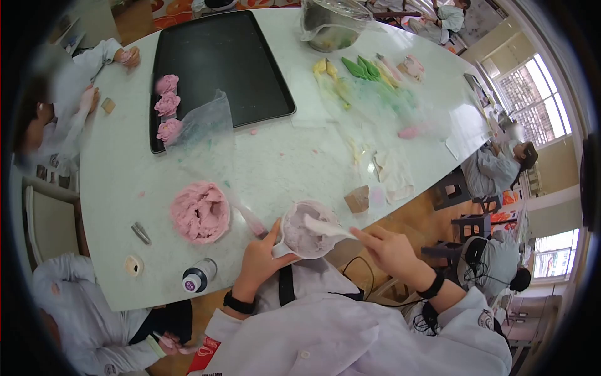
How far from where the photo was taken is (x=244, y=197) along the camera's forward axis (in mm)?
421

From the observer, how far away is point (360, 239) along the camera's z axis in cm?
32.8

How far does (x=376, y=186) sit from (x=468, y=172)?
1482mm

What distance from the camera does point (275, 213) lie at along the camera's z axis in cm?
43.4

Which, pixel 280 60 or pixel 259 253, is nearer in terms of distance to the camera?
pixel 259 253

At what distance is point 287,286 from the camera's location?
0.371 meters

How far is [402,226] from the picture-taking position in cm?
151.8

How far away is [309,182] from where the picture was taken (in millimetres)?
468

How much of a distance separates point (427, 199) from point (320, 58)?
1605 mm

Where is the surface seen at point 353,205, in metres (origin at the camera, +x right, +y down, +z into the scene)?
(0.121, 0.053, 0.453)

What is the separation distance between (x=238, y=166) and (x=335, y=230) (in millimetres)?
257

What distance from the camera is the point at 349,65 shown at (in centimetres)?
59.0

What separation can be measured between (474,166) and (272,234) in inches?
68.25

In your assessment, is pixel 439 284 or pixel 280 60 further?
pixel 280 60

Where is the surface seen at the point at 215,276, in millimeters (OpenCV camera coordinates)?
(-190, 202, 354)

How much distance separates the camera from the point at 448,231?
5.554 ft

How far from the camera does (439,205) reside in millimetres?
1608

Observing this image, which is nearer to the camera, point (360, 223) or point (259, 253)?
point (259, 253)

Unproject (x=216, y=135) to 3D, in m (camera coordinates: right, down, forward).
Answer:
(-0.174, -0.096, 0.350)

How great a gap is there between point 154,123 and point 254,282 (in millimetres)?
451

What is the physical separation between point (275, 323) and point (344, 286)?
252mm
